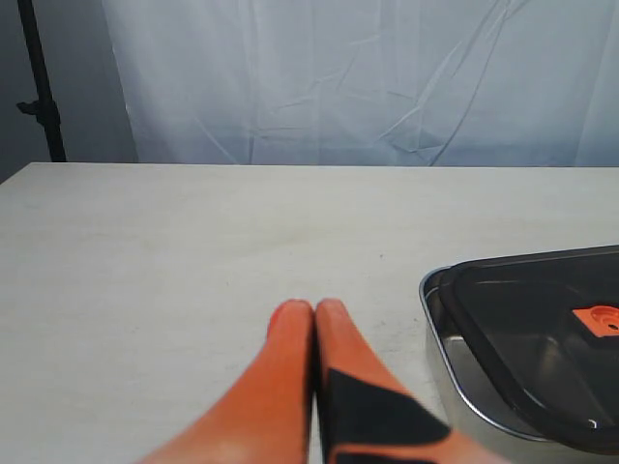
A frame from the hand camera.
<question>delta depth point (115, 319) vs point (26, 418)?</question>
<answer>The gap is 87mm.</answer>
<question>which one closer to camera, point (245, 239) or point (117, 51)?</question>
<answer>Point (245, 239), by the look of it.</answer>
<question>What distance separates point (86, 133) from the camera?</question>
<answer>The depth is 795mm.</answer>
<question>So how far away from us is the dark stand @ (38, 87) in this picture?</question>
<answer>Depth: 729mm.</answer>
<question>400mm — is point (280, 124) closer than that to the camera? (yes/no)</question>
<answer>No</answer>
<question>How far from the camera would you say point (542, 64) is?</question>
<answer>702mm or so.</answer>
